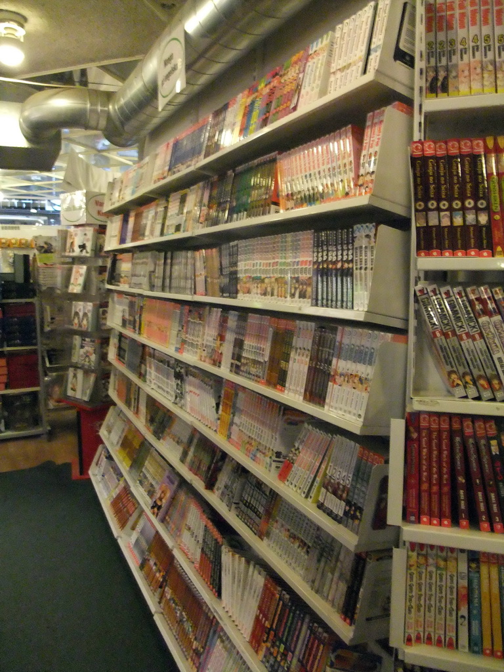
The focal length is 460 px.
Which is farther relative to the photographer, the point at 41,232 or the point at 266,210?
the point at 41,232

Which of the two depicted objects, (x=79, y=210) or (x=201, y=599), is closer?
(x=201, y=599)

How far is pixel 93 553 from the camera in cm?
302

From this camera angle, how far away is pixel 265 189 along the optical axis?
5.32ft

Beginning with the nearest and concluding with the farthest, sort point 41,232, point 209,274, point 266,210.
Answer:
point 266,210 → point 209,274 → point 41,232

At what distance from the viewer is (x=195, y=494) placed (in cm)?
233

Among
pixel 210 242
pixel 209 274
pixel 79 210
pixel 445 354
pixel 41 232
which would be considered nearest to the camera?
pixel 445 354

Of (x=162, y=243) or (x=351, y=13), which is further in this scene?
(x=162, y=243)

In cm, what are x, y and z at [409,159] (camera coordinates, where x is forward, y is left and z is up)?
(121, -41, 46)

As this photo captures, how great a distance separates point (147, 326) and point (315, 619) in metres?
1.86

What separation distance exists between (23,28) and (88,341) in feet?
7.69

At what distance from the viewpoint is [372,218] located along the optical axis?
149 cm

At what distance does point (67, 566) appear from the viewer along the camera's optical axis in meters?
2.88

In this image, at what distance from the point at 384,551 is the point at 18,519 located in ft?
10.3

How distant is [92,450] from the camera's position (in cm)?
420

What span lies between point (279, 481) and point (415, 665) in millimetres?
584

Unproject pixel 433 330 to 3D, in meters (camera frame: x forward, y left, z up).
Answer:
(1.07, -0.42, 0.01)

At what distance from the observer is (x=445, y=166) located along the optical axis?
3.41 ft

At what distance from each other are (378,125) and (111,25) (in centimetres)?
233

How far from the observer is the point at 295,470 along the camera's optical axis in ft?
4.73

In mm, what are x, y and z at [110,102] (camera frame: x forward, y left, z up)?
(3277, 1003, 1655)

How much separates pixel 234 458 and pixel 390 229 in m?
1.03

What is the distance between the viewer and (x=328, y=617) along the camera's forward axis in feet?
4.03
